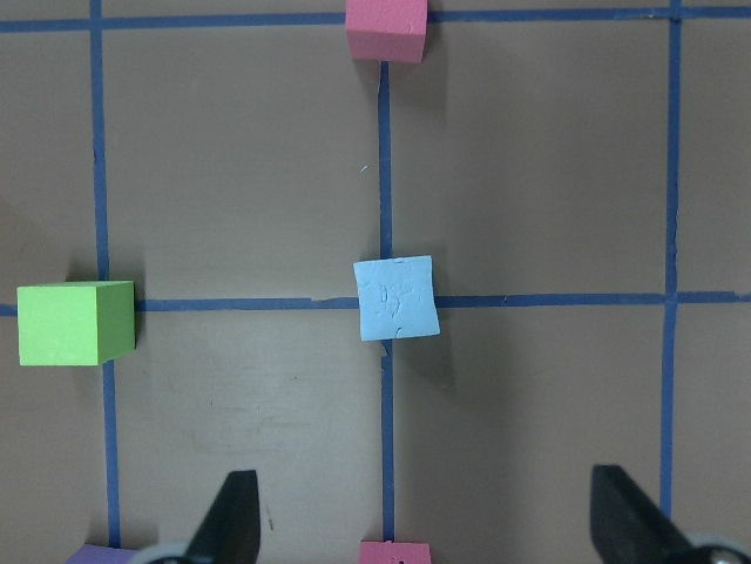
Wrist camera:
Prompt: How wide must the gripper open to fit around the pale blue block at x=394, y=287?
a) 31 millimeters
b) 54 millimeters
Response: b

